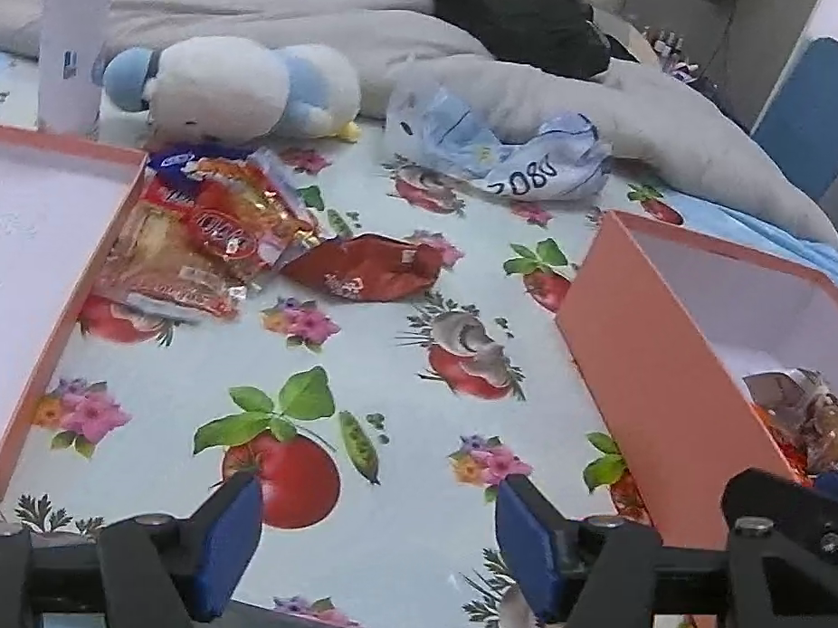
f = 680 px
Query: In a mirrored, selfie-style preview of this shot, which way from the white spray bottle at (74, 26) is the dark red packet at (364, 271): right or left?
Result: left
Query: Suppose the image is rotated so its left edge becomes the top edge. Would the white spray bottle at (74, 26) be above or below the blue-and-white plush toy?
Result: above
Query: Asked which side of the dark red packet at (364, 271) the blue-and-white plush toy is on, which answer would be the truth, right or left?
Result: left
